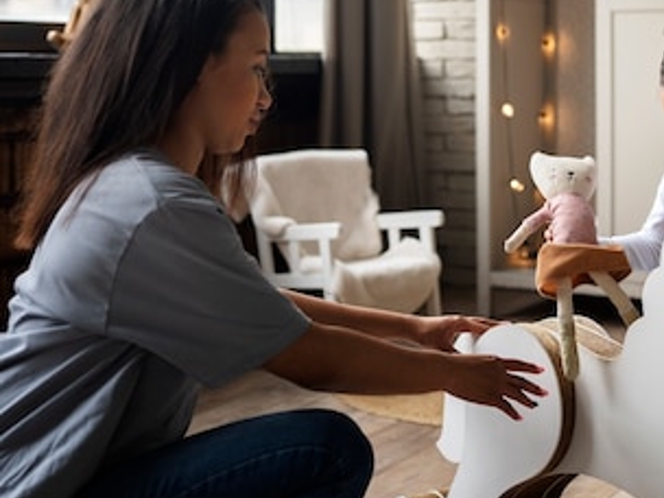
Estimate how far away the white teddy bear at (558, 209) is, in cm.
259.4
